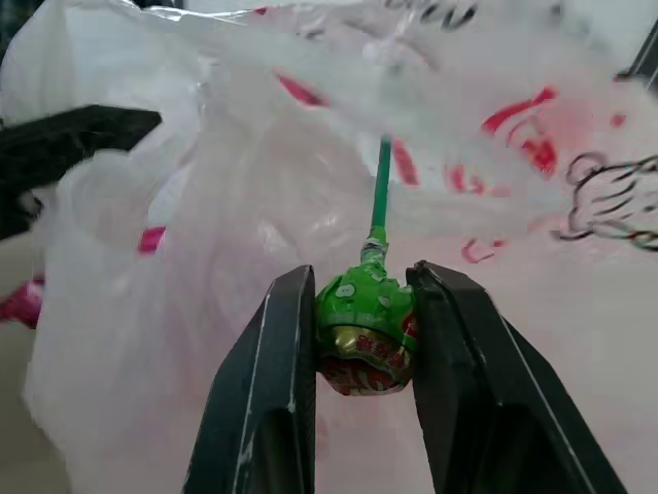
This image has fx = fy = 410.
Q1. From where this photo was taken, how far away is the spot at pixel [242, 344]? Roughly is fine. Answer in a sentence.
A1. The camera's distance to the spot at pixel [242, 344] comes out to 7 cm.

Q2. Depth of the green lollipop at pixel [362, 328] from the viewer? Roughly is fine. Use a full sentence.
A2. The green lollipop at pixel [362, 328] lies at roughly 8 cm from the camera.

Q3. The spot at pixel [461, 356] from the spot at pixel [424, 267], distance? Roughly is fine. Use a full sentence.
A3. The direct distance between the spot at pixel [461, 356] and the spot at pixel [424, 267] works out to 3 cm.

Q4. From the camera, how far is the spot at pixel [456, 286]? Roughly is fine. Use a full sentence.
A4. The spot at pixel [456, 286] is at a depth of 8 cm.

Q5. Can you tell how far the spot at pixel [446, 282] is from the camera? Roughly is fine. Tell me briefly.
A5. The spot at pixel [446, 282] sits 8 cm from the camera.

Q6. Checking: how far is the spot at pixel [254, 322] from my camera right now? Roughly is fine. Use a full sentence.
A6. Relative to the camera, the spot at pixel [254, 322] sits at a depth of 7 cm.

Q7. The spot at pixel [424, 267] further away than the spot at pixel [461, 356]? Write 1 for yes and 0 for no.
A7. 1

